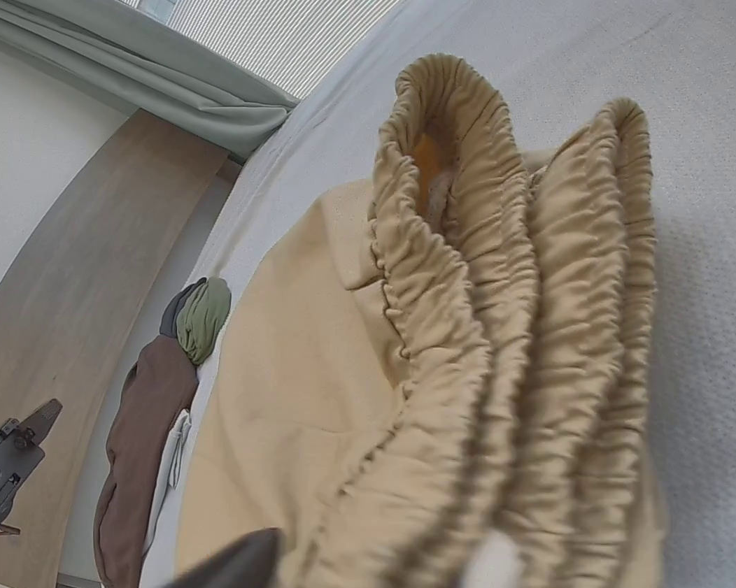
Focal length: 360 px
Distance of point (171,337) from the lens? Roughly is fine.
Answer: 20 in
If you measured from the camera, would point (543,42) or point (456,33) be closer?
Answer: Point (543,42)
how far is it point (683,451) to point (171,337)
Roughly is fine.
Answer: 23 in
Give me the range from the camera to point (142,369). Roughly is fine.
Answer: 21 in
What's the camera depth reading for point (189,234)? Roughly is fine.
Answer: 45 in
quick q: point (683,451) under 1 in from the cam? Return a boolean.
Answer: False
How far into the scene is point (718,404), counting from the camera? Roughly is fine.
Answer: 2 in
